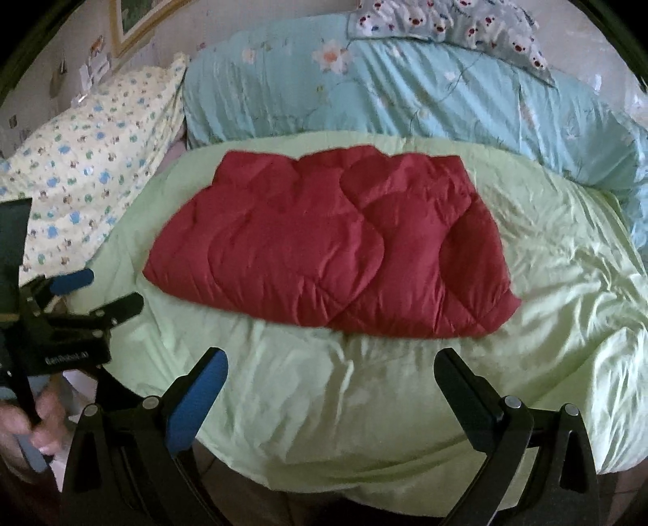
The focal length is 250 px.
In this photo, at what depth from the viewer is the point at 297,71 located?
497 mm

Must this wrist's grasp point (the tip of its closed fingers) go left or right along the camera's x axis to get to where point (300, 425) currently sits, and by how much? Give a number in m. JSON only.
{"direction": "left", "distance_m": 0.029}

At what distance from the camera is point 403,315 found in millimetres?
219

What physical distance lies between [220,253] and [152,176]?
2.036 ft

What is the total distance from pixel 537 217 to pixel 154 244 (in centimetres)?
68.3

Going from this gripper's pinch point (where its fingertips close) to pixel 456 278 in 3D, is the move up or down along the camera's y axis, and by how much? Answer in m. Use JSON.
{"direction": "up", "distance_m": 0.033}

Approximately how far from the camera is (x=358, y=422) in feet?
0.69

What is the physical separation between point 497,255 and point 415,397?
16.8 cm

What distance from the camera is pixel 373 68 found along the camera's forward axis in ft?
1.49

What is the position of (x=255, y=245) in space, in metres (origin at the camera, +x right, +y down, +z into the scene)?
(-0.079, -0.032, 0.265)

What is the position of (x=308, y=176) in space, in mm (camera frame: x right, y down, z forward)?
(-27, -146, 348)

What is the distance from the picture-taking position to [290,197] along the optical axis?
309mm

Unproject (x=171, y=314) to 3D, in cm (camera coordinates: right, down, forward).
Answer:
(-24.6, 6.3, 33.5)

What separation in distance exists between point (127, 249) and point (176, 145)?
1.686 feet

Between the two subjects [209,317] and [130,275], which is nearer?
[209,317]

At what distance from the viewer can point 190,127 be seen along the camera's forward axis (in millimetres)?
695

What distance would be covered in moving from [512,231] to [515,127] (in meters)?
0.38

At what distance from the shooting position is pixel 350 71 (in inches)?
18.59

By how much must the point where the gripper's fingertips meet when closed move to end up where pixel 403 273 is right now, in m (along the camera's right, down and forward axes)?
(0.070, -0.038, 0.098)

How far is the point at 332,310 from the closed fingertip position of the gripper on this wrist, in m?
0.11

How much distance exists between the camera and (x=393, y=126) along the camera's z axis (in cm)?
56.3

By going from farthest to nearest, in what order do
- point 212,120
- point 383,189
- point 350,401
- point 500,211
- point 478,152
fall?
point 212,120 → point 478,152 → point 500,211 → point 383,189 → point 350,401

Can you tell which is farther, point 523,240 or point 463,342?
point 523,240

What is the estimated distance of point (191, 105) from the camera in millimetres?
627

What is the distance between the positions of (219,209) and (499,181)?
21.94 inches

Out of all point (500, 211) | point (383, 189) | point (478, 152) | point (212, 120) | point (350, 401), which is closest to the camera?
point (350, 401)
